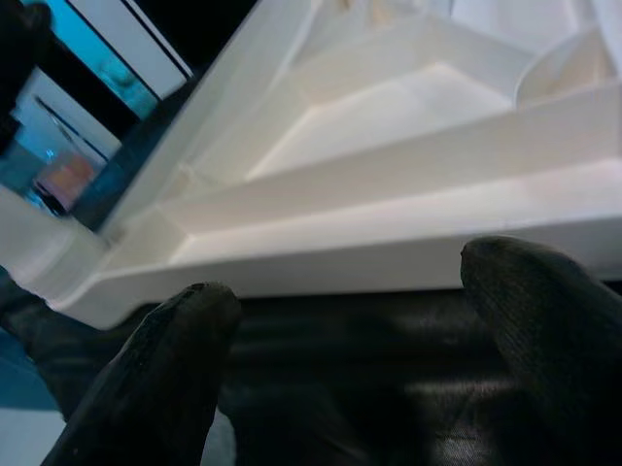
### Compute the depth of the point at <312, 431> in camera coordinates.
(A) 21.1 cm (B) 14.0 cm (C) 9.3 cm (D) 31.8 cm
B

### So is the point at <560, 297> further from the camera than 3 cm, would you say?
(A) Yes (B) No
A

### Measured from the camera, is the point at <551, 350> farther than the point at <373, 320>?
(A) Yes (B) No
B

### What's the distance from my viewpoint to the point at <383, 331>?
(A) 14.6 cm (B) 27.5 cm
A

### So how far is the point at <312, 431> from the point at <560, 297>?
(A) 10.3 cm (B) 4.6 cm (C) 6.9 cm (D) 3.1 cm
A

### How far off is the point at <619, 332> from whoever took this picture?
(A) 6.0 cm (B) 19.0 cm (C) 10.7 cm (D) 33.7 cm
A

